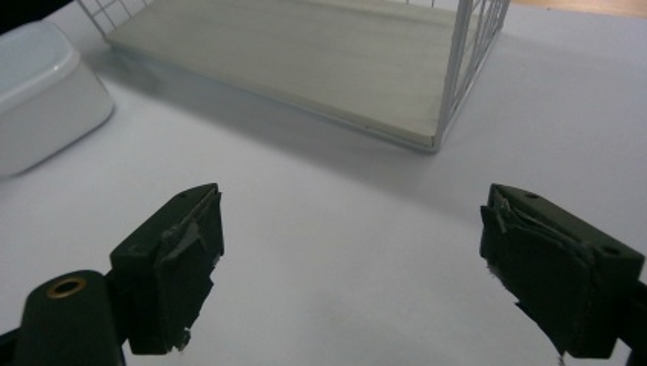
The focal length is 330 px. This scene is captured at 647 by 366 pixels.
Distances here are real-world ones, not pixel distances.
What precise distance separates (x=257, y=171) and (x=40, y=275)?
0.163 meters

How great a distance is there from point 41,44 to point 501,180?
37.9cm

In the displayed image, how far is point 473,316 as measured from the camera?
175mm

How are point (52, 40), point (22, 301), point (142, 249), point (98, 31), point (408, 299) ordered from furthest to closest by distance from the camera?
point (98, 31), point (52, 40), point (22, 301), point (408, 299), point (142, 249)

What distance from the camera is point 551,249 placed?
70 mm

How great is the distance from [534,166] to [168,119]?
297 mm

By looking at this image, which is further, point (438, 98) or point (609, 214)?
point (438, 98)

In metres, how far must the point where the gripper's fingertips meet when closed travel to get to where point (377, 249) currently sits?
0.100

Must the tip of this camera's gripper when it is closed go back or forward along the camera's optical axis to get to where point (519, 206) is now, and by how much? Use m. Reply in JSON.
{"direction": "back", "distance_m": 0.031}

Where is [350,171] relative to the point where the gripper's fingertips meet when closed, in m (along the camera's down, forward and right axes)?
(-0.014, 0.127, 0.011)

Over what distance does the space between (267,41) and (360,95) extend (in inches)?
4.84

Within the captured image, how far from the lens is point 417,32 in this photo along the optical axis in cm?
29.2

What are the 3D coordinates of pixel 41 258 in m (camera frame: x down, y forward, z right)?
(0.054, 0.234, -0.200)

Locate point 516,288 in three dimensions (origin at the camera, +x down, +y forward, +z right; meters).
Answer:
(0.026, 0.082, 0.048)

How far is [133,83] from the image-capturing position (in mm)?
342

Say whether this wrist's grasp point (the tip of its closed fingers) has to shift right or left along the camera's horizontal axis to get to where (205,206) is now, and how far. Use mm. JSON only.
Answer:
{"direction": "left", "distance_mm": 39}

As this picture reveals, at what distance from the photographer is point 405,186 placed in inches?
8.88

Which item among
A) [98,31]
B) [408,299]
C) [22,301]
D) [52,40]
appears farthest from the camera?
[98,31]

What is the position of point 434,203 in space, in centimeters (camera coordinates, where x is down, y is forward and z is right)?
(1.4, 21.5, 7.2)

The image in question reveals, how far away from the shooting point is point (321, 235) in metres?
0.214

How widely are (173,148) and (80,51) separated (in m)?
0.241

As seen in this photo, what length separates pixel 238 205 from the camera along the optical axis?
9.31 inches

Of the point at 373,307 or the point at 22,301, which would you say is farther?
the point at 22,301

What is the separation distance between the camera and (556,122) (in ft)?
0.776

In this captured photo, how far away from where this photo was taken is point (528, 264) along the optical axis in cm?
7.7

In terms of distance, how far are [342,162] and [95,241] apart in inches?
7.35

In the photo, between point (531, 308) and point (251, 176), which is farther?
point (251, 176)
